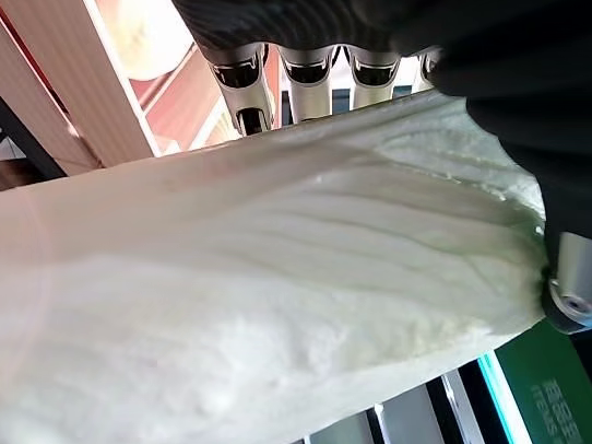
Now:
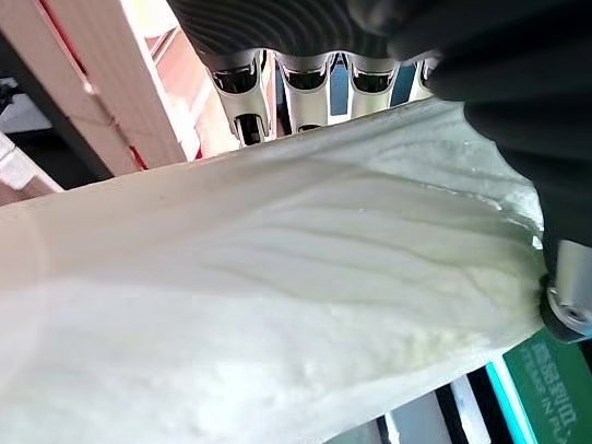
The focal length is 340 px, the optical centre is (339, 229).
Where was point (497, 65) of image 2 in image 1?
on the gripper
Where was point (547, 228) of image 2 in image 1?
on the gripper
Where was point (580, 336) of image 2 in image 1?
on the gripper
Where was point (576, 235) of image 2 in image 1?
on the gripper
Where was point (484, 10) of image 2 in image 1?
on the gripper
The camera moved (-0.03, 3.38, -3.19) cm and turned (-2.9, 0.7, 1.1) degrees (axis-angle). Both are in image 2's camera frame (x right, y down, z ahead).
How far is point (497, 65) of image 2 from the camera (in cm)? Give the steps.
Match in image 1: it moves with the camera, so can't triangulate
Estimated depth ~ 5.4 cm
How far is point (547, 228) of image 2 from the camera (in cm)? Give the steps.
Match in image 1: it moves with the camera, so can't triangulate
Estimated depth ~ 8.0 cm
